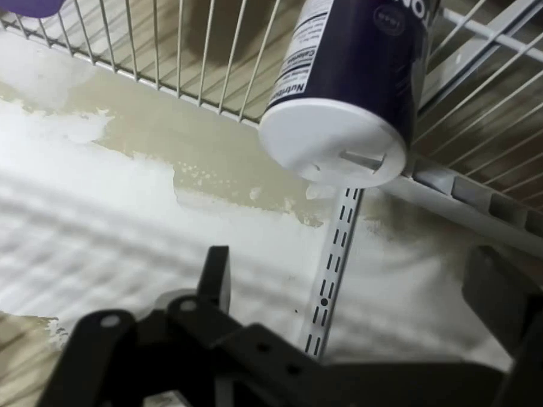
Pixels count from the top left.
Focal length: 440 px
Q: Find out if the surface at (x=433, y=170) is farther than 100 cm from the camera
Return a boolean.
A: False
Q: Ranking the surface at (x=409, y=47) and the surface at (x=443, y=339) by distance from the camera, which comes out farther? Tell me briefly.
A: The surface at (x=443, y=339), I'd say.
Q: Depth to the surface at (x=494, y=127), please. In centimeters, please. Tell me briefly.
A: The camera is 39.9 cm from the surface at (x=494, y=127).
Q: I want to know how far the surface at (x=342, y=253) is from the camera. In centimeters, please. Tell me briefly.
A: 52.8 cm from the camera.
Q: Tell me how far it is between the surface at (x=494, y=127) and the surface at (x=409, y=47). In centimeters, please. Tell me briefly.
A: Just about 20.8 cm.
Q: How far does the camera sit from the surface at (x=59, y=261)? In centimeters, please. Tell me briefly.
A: Estimated at 46.2 cm.
